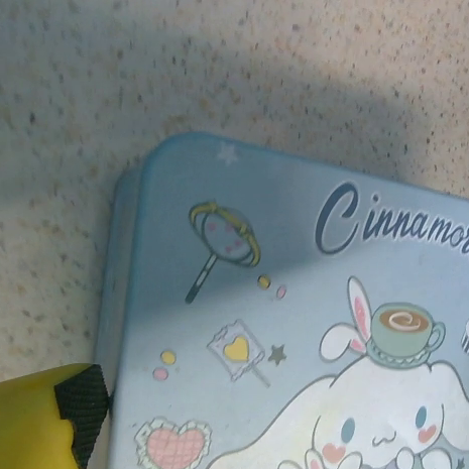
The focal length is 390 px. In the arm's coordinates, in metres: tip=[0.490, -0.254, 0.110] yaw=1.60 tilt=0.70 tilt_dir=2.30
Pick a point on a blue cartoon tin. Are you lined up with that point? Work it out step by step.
Blue cartoon tin: at (313, 320)
Going straight down, the gripper lands at: (262, 364)
Offset right in the image ≈ 0.016 m
Offset up in the image ≈ 0.011 m
Image right, in the arm's axes = (cos(yaw), sin(yaw)) = (cos(1.60), sin(1.60)) = (-0.029, 1.000)
Image up, in the arm's axes = (-sin(yaw), cos(yaw)) = (-1.000, -0.029)
Move = offset right × image right + offset up × image up = 0.016 × (-0.029, 1.000) + 0.011 × (-1.000, -0.029) = (-0.011, 0.016) m
Target = tip + move = (0.490, -0.254) + (-0.011, 0.016) = (0.479, -0.238) m
Distance to move = √((-0.011)² + 0.016²) = 0.019 m
Lined up (within 0.02 m)? 0.019 < 0.02, so yes
